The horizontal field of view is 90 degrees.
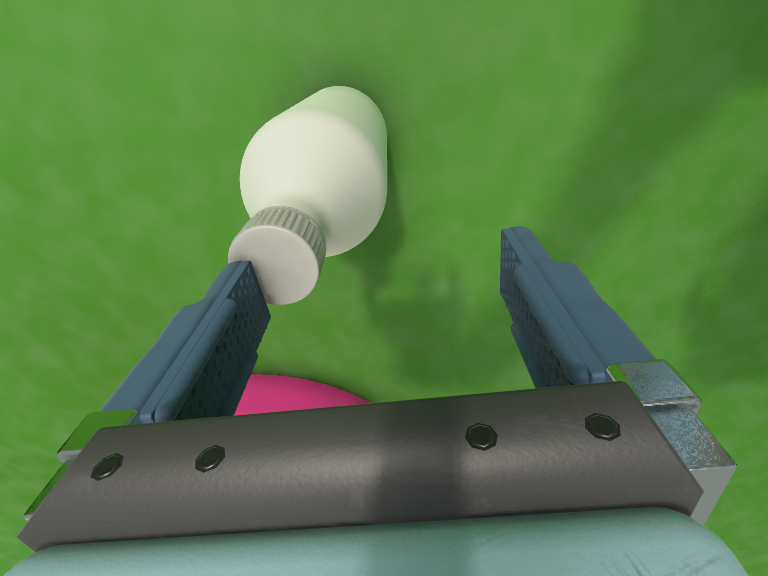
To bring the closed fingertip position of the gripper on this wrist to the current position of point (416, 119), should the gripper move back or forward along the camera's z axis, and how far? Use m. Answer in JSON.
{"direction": "forward", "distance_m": 0.229}

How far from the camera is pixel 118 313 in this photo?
50.7 centimetres

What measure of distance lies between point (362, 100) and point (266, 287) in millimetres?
228

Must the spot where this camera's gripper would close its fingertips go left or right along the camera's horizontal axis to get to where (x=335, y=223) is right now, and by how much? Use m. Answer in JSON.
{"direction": "left", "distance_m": 0.022}

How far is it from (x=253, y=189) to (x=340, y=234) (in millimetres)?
50

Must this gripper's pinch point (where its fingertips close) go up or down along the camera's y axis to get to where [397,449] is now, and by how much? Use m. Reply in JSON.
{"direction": "down", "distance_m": 0.029}

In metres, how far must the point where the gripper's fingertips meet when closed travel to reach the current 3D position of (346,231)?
0.06

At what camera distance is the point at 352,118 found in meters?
0.23

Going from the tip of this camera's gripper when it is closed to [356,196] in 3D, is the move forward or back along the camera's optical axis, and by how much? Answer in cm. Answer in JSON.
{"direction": "forward", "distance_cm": 5.3}

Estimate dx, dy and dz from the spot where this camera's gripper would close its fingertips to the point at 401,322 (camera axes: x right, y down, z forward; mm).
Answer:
(26, 51, 359)

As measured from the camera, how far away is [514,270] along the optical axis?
12.0 cm

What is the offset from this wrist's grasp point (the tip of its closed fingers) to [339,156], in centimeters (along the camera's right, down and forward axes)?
(-2.1, -6.4, 4.8)

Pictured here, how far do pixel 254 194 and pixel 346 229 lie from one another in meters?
0.05

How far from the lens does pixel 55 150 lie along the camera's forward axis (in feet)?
1.31

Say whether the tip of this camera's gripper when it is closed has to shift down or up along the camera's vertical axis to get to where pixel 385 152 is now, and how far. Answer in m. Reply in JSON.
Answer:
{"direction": "up", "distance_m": 0.093}

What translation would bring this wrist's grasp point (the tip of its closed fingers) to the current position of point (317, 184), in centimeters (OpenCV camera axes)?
(-3.0, -4.5, 3.4)

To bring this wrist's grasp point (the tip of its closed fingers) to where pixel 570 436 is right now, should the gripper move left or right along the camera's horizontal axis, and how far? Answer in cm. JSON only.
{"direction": "right", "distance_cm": 3.0}

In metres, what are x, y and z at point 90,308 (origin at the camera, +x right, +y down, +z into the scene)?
(-0.381, 0.027, 0.503)

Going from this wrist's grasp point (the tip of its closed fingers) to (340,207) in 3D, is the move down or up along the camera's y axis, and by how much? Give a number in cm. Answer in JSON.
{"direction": "up", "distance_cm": 3.6}

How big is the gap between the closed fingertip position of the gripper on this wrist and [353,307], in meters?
0.35
